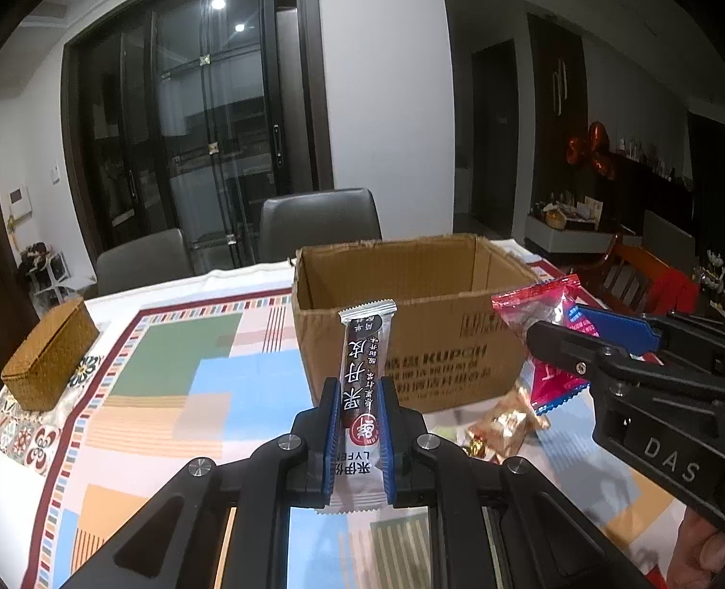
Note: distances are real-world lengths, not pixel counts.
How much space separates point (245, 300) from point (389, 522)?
472 mm

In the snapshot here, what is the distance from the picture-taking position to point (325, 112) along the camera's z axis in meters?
1.127

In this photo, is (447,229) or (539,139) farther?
(539,139)

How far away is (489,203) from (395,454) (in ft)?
11.385

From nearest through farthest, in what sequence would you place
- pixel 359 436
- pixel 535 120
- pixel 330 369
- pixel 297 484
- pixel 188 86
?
1. pixel 297 484
2. pixel 359 436
3. pixel 330 369
4. pixel 188 86
5. pixel 535 120

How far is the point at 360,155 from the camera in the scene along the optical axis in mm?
1248

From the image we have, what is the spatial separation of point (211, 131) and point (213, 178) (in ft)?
0.846

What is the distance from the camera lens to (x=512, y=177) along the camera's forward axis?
8.055 ft

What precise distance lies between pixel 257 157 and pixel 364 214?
0.777m

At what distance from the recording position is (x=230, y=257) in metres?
1.549

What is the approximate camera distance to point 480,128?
2.847 meters

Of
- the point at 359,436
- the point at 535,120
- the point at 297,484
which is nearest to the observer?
the point at 297,484

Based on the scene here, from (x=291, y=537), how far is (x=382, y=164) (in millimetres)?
1370

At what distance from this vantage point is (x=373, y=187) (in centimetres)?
133.0

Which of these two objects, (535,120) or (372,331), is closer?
(372,331)

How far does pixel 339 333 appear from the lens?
230mm

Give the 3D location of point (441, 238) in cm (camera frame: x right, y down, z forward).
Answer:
(9.9, -7.2, 35.9)

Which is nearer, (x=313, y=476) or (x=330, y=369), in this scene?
(x=313, y=476)

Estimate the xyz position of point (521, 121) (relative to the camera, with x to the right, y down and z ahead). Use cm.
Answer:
(143.0, -157.8, 205.2)

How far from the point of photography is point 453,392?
289 mm

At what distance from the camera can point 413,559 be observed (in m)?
0.168

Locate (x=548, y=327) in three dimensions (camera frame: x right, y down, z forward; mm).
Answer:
(84, 14, 114)

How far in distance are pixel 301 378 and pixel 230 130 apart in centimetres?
136.6
